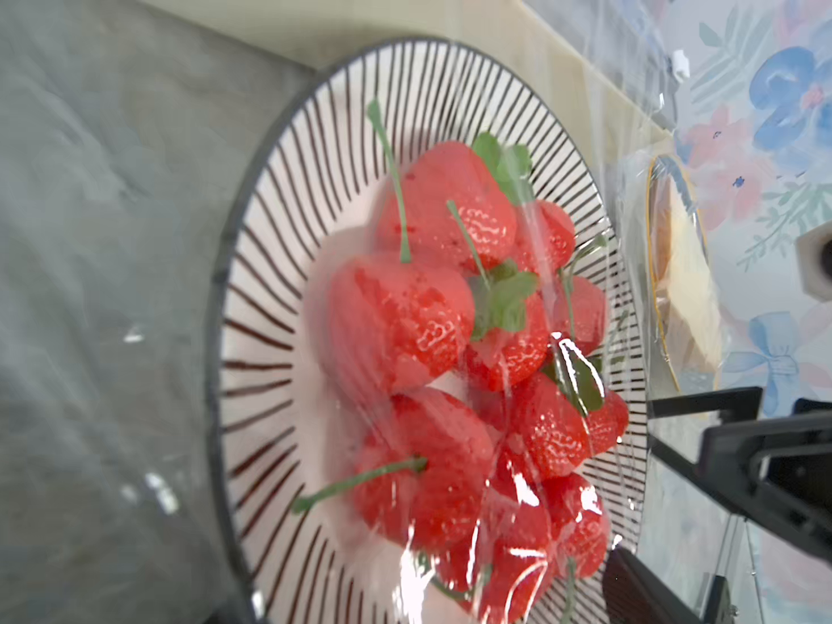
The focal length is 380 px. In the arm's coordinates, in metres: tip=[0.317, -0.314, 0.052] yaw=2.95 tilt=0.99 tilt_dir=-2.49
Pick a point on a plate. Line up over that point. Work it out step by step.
Plate: at (321, 206)
Going straight down, the gripper lands at: (437, 556)
Offset right in the picture ~ -0.035 m
Offset up in the picture ~ 0.082 m
Picture right, in the arm's axes = (cos(yaw), sin(yaw)) = (cos(2.95), sin(2.95)) = (-0.982, 0.190)
Picture up, in the arm's axes = (-sin(yaw), cos(yaw)) = (-0.190, -0.982)
Move = offset right * picture right + offset up * picture up = -0.035 * (-0.982, 0.190) + 0.082 * (-0.190, -0.982) = (0.019, -0.087) m
Goal = tip + move = (0.317, -0.314) + (0.019, -0.087) = (0.336, -0.401) m
Length of the move = sqrt(0.019**2 + (-0.087)**2) = 0.089 m
Lined up before the move (within 0.02 m)? 0.089 >= 0.02, so no
